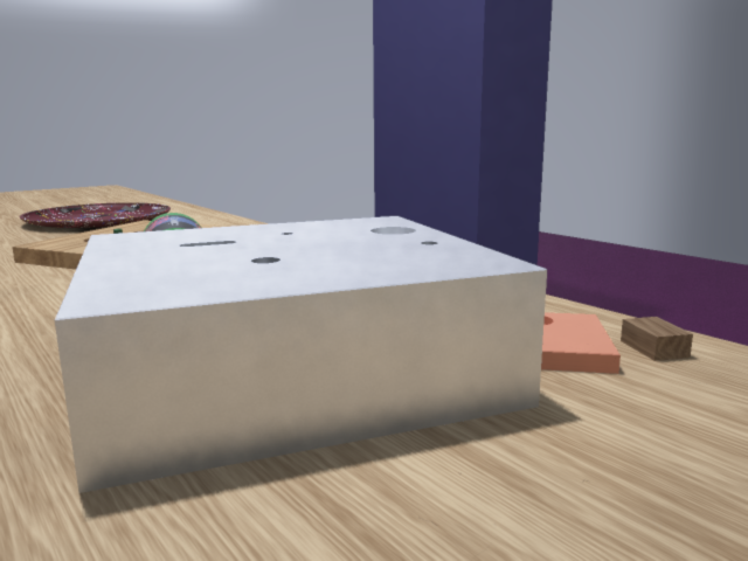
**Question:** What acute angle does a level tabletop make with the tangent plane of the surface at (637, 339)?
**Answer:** 90 degrees

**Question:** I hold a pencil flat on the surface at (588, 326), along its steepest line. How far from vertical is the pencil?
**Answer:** 90 degrees

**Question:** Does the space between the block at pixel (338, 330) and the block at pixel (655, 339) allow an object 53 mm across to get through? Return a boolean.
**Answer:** True

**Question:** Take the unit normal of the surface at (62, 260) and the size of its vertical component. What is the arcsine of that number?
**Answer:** 0 degrees

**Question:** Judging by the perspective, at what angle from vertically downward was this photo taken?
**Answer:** 76 degrees

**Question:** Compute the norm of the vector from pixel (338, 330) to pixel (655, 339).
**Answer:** 195 mm

